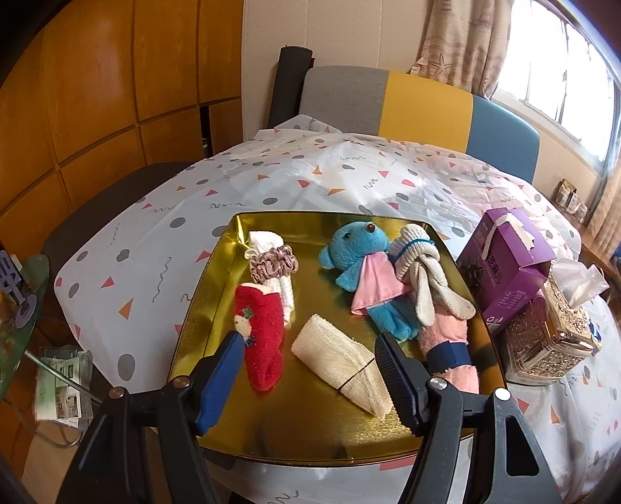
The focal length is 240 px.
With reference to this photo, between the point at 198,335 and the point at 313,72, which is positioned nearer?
the point at 198,335

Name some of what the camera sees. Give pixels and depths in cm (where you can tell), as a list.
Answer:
- pink sock (450, 341): 18.9 cm
- ornate tissue holder (550, 337)
- purple box (504, 264): 18.0 cm
- red sock (260, 333): 19.8 cm
- gold tray (294, 434): 16.4 cm
- beige rolled cloth (337, 360): 19.2 cm

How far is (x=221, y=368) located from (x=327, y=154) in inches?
22.72

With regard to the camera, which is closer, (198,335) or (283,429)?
(283,429)

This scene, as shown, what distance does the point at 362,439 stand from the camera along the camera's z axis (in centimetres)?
16.0

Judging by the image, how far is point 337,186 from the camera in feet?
1.497

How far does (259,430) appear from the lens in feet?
0.539

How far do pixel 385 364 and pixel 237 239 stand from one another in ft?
0.893

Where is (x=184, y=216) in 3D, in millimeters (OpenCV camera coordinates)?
(-235, -103, 401)

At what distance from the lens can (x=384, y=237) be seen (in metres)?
0.262

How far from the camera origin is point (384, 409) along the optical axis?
169 millimetres

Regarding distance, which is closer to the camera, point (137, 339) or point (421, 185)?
point (137, 339)

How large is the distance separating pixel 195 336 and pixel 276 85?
1271mm

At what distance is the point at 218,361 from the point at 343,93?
1.108 metres

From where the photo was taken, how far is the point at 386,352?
98 mm

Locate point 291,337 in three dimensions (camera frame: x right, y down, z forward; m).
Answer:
(-0.017, 0.067, 0.233)

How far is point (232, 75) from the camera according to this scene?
100.2 centimetres

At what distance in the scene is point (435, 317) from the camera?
8.25 inches
